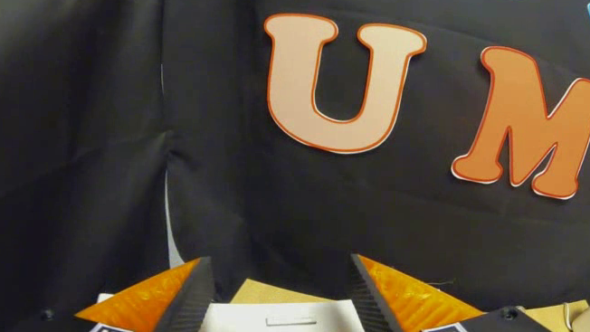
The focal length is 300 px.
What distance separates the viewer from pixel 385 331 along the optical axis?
0.09 meters

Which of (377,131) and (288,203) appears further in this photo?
(288,203)

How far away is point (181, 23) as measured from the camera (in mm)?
595

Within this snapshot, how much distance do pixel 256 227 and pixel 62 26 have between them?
2.364ft

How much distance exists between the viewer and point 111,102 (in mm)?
520

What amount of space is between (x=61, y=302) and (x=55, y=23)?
67.0 cm

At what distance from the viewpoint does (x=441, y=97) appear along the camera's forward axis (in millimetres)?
481

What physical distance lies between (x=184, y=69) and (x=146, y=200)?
409mm

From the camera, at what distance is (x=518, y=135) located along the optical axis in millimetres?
444

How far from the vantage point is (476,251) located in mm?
551

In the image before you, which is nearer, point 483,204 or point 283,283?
point 483,204

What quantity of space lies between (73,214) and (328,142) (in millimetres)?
573

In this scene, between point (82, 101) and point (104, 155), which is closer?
point (82, 101)

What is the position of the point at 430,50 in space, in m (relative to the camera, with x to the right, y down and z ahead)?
(0.258, -0.239, 0.459)

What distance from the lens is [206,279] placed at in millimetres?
135

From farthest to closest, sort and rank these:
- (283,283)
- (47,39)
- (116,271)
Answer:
(283,283), (116,271), (47,39)

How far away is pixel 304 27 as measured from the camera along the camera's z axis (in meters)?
0.53

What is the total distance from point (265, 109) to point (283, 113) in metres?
0.05

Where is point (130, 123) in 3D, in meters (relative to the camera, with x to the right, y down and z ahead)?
(-0.385, -0.108, 0.595)

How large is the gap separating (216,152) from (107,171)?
28.6 cm

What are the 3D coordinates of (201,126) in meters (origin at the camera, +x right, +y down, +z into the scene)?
(-0.240, -0.114, 0.705)

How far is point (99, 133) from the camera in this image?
511 millimetres

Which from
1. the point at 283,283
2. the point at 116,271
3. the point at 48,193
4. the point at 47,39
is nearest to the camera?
the point at 47,39
